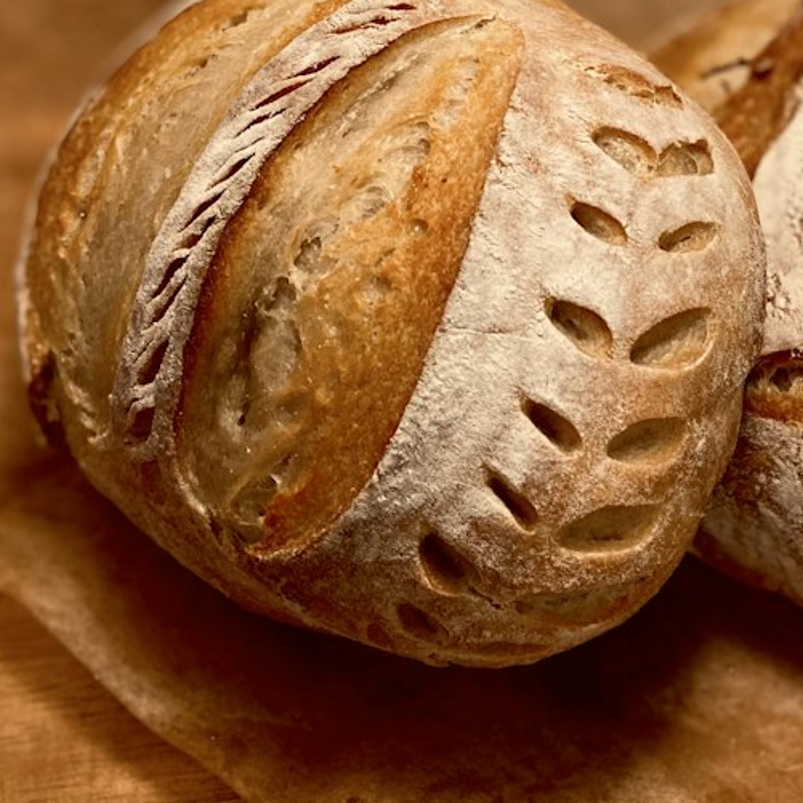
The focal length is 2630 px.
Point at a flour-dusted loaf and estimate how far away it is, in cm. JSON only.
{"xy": [401, 305], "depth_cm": 66.8}
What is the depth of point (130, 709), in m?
0.736
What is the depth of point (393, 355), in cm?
66.7
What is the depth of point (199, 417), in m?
0.687
